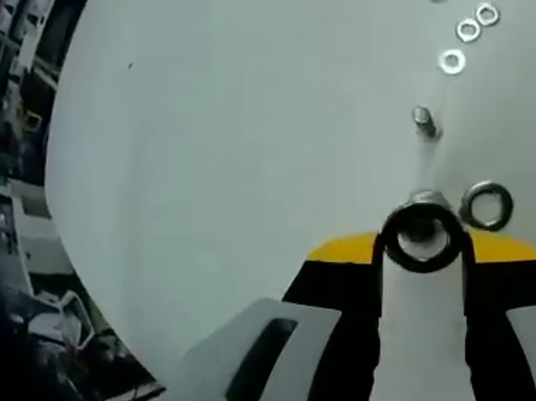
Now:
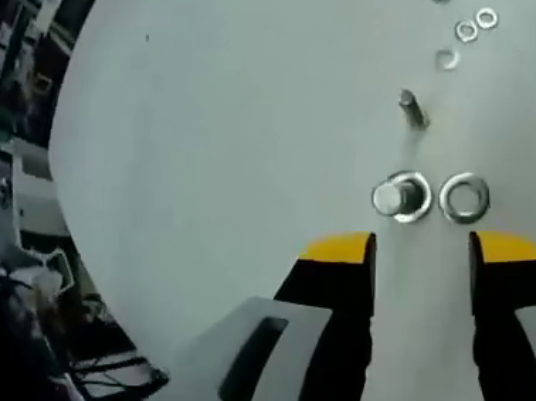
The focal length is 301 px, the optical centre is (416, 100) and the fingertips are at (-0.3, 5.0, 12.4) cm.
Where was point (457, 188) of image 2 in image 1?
[478, 197]
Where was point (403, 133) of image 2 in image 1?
[417, 149]
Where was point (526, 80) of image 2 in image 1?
[535, 76]
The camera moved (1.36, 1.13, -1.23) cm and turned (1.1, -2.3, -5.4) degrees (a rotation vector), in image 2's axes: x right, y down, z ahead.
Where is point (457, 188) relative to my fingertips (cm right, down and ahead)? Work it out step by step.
In image 1: (478, 197)
Lens distortion: small
Corrected for the turn = (478, 197) rotated by (-1.1, 2.3, 5.4) degrees = (481, 210)
Parallax in x = 481 - 457 = 24 px
Pixels from centre = 481 - 416 = 65 px
Depth = (focal length * move right - pixels from centre * move ahead) / parallax = (301 * 1.36 - 65 * (-1.23)) / 24 = (409.36 - (-79.95)) / 24 = 489.31 / 24 = 20.4 cm
Right of the camera ≈ 2.9 cm
Down from the camera ≈ 6.2 cm
Offset = (right, down, depth) - fingertips = (2.9, 6.2, 20.4) - (-0.3, 5.0, 12.4) = (3.2, 1.2, 8.0) cm
Is that point where the fingertips would close? no
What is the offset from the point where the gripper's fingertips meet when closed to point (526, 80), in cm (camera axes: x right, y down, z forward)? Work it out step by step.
In image 1: (535, 76)
Lens distortion: small
Corrected for the turn = (535, 76) rotated by (-1.1, 2.3, 5.4) degrees = (551, 93)
Parallax in x = 551 - 526 = 25 px
Pixels from centre = 551 - 416 = 135 px
Depth = (focal length * move right - pixels from centre * move ahead) / parallax = (301 * 1.36 - 135 * (-1.23)) / 25 = (409.36 - (-166.05)) / 25 = 575.41 / 25 = 23.0 cm
Right of the camera ≈ 8.9 cm
Down from the camera ≈ -1.6 cm
Offset = (right, down, depth) - fingertips = (8.9, -1.6, 23.0) - (-0.3, 5.0, 12.4) = (9.2, -6.6, 10.6) cm
Is that point where the fingertips would close? no
